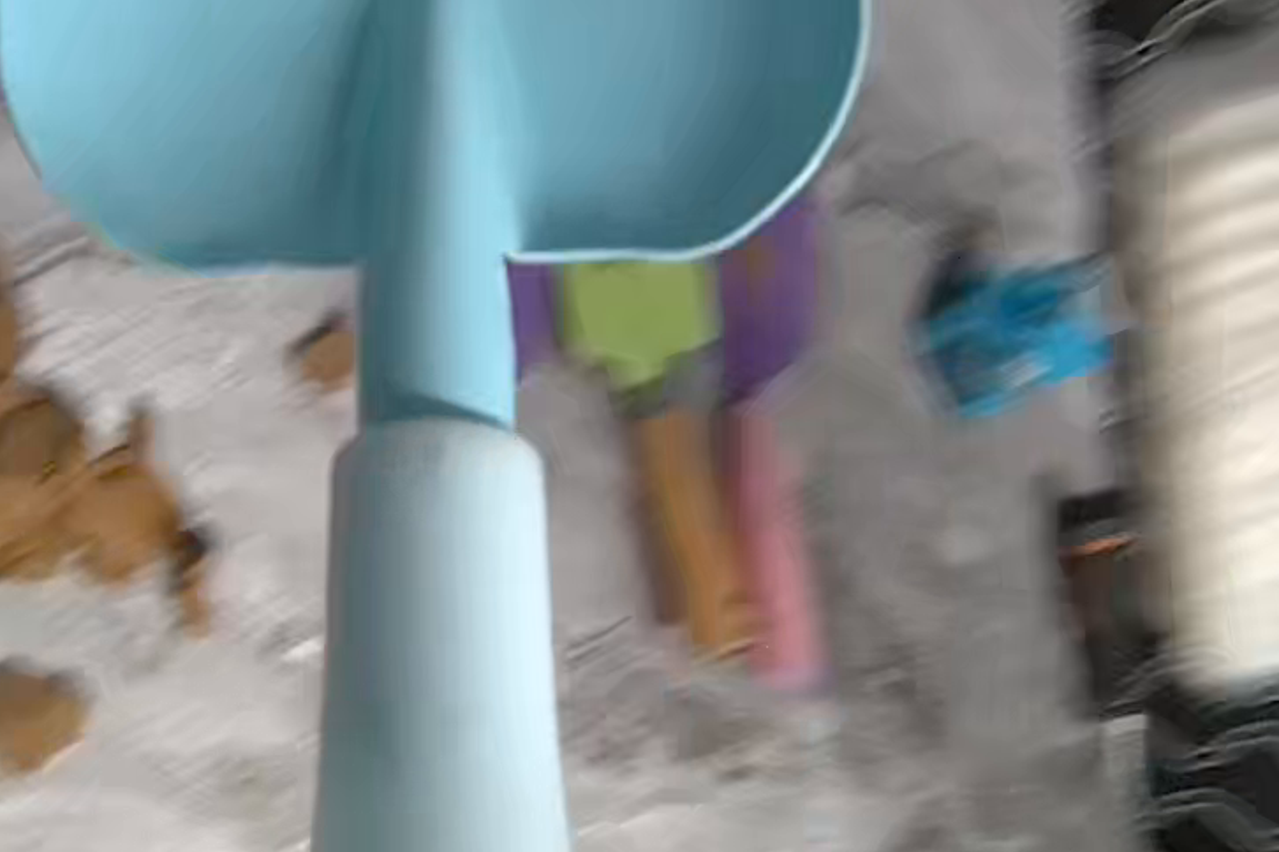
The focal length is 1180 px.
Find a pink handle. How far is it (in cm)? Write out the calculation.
Location: (758, 479)
Edges: (749, 406), (792, 690)
Apparent span = √((792 - 749)² + (690 - 406)²) = 287 px
True span ≈ 10.2 cm
Distance from the camera = focal length × true span / apparent span = 1180 × 10.2 / 287 = 41.9 cm
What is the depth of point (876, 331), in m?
0.53
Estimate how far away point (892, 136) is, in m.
0.55
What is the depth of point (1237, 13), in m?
0.69
